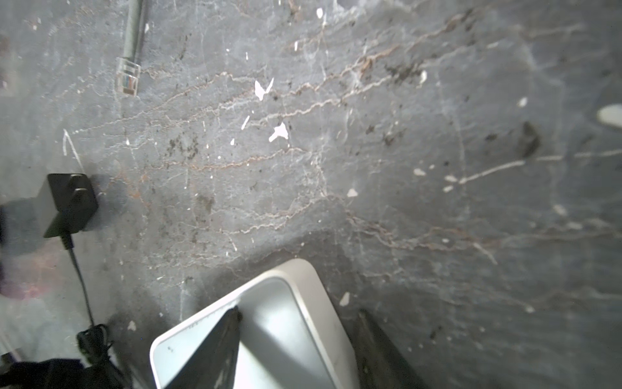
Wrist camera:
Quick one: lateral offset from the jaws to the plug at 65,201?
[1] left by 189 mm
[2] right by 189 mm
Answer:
1
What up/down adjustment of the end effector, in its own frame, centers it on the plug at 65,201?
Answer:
Up by 3 mm.
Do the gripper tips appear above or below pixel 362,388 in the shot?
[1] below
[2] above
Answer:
2
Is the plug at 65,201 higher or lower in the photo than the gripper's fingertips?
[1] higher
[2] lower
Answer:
1
